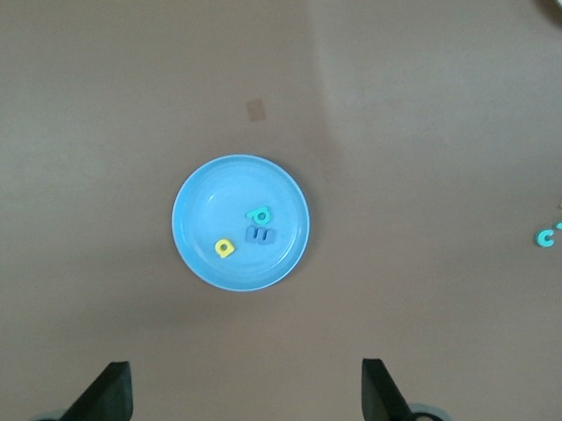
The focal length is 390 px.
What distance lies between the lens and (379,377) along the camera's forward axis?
131mm

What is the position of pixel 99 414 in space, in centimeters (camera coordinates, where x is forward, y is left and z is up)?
(11.9, 5.7, -6.4)

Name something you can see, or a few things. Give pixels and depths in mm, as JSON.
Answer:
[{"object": "blue plate", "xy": [209, 200], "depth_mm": 573}]

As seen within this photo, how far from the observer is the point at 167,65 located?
55.8 cm

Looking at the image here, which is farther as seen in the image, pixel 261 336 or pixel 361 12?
pixel 261 336

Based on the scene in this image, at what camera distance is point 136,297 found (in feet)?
1.97

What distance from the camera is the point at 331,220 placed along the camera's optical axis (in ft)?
1.90

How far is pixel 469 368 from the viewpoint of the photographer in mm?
598

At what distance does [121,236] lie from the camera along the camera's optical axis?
58.9 centimetres

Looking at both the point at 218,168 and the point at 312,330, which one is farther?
the point at 312,330

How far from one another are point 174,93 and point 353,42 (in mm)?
262

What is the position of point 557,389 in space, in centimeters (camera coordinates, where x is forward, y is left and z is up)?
(59.7, -42.5, -27.5)

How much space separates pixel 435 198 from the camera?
570 mm

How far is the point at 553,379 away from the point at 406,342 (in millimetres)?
232

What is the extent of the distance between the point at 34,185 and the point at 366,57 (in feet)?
1.72

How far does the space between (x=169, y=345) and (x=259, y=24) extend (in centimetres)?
49.9

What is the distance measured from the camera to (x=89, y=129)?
57.2cm
